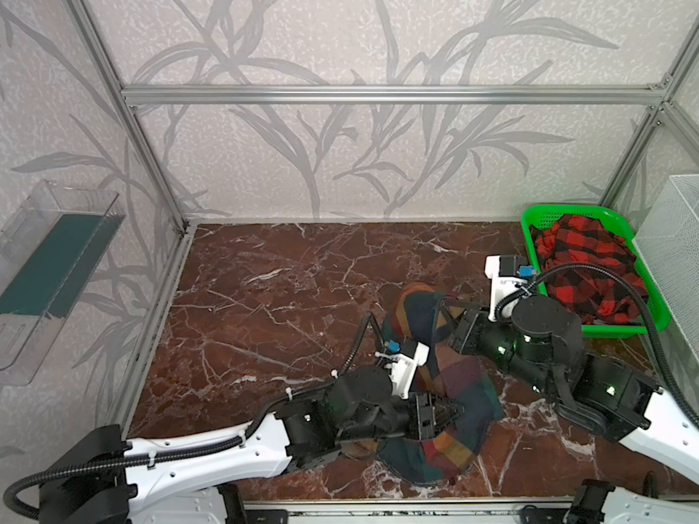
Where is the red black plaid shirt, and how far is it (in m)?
(561, 243), 1.104 m
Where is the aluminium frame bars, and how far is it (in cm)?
(672, 122), 97.0 cm
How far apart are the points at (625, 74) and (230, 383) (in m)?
1.096
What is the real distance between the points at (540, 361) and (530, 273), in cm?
12.7
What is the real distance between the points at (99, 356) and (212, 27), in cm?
72.5
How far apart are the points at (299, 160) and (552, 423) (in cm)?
84.5
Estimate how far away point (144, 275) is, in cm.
111.4
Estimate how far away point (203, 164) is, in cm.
113.9
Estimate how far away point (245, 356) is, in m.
0.987
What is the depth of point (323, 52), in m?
0.924
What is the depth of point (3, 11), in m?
0.689
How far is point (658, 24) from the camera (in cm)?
88.1
